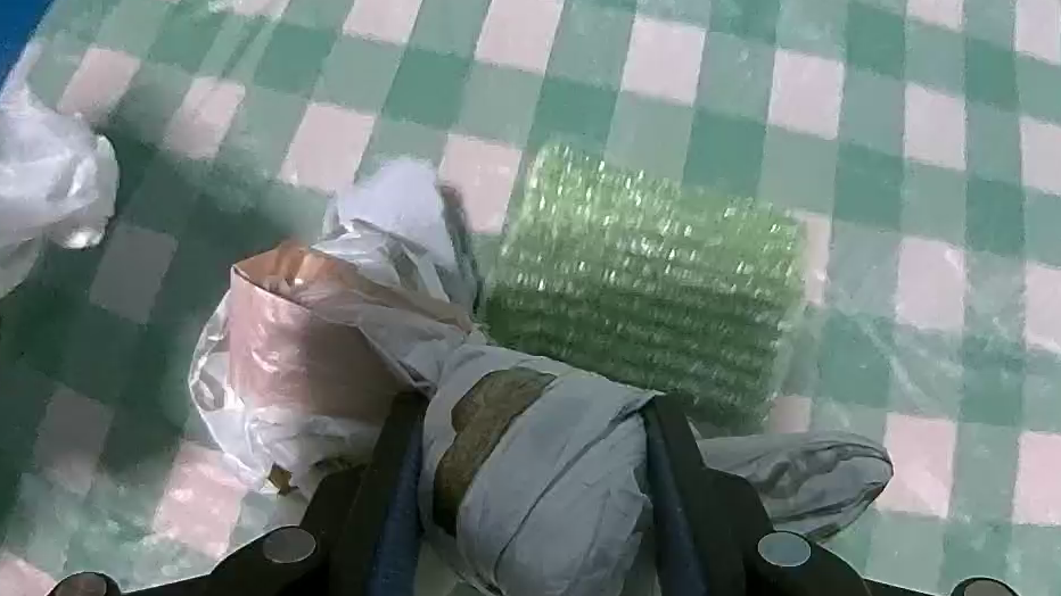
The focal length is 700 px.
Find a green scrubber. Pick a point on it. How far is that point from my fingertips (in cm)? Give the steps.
Where the fingertips would meet: pixel (541, 434), depth ≈ 12.9 cm
Green scrubber: pixel (649, 282), depth ≈ 22.8 cm
Ahead = object depth − fingertip depth = 22.8 − 12.9 = 9.9 cm
Right of the fingertips ≈ 3.6 cm
Down from the fingertips ≈ -2.3 cm
Distance = √(ahead² + right² + down²) = √(9.9² + 3.6² + (-2.3)²) = 10.8 cm
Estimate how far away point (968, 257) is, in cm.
23.8
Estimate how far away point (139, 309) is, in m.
0.231
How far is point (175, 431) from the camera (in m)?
0.216
